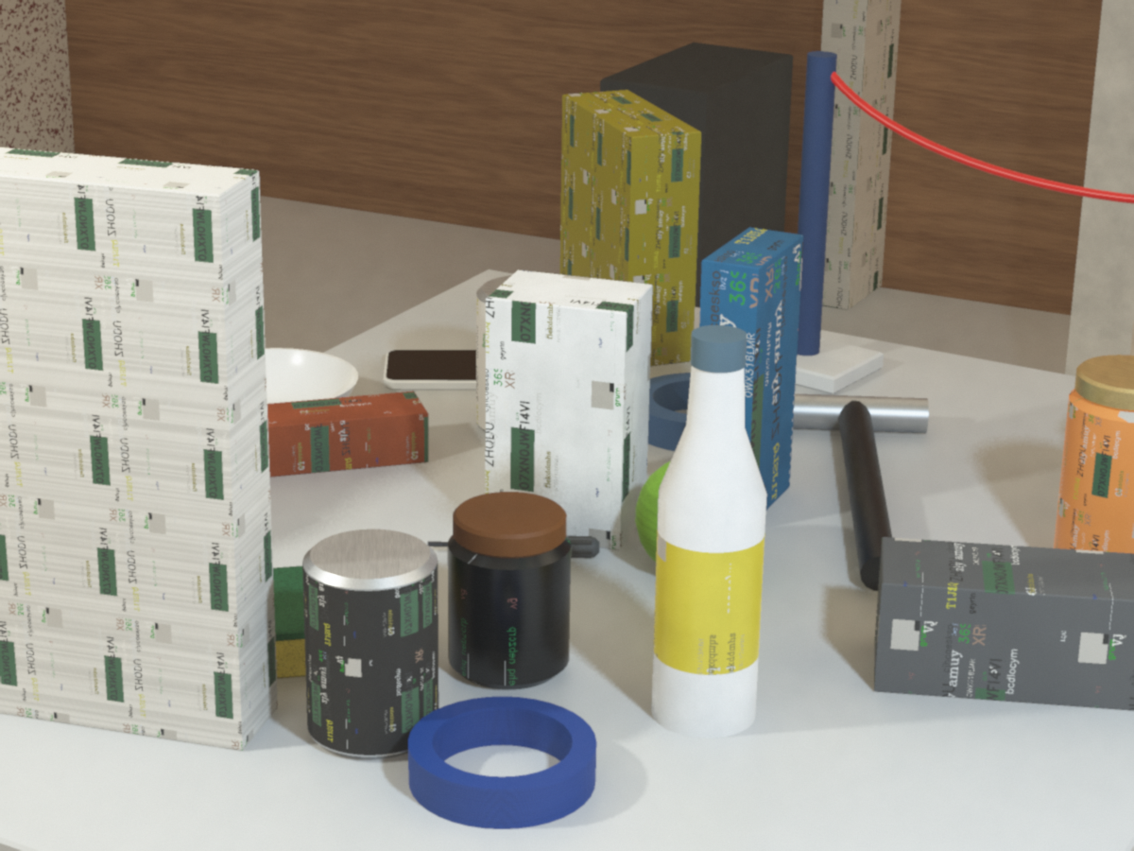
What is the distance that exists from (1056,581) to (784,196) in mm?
3133

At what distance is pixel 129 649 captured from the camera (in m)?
1.26

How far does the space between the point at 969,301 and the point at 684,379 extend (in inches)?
110.34

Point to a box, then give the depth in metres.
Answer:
(633, 206), 1.803 metres

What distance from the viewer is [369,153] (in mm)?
4944

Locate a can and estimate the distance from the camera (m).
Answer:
(369, 640), 1.225 m

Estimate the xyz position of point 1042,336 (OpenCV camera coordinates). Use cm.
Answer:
(89.5, -16.8, 427.8)

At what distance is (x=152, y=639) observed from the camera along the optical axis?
1253mm

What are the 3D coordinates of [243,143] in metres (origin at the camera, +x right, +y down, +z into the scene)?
(-0.722, -0.630, 5.073)

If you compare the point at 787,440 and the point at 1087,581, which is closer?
the point at 1087,581

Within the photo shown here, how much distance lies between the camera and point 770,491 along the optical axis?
1.59m

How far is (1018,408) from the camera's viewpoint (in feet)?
5.85

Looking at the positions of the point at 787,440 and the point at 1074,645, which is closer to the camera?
the point at 1074,645

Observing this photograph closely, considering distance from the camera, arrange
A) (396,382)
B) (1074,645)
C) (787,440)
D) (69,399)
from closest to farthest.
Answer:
(69,399)
(1074,645)
(787,440)
(396,382)

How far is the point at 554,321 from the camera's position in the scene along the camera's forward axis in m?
1.48

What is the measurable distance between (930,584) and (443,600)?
31.8cm

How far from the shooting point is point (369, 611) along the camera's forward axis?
3.999ft

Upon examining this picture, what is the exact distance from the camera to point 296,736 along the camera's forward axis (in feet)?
4.20

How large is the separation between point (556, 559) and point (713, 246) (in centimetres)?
287.3
